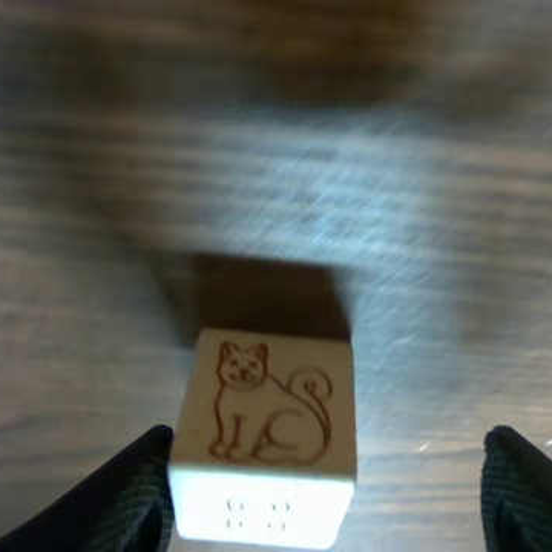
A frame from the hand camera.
- what's the side-to-side gap from the fingers to the pale block
[m]
- left: 0.009 m
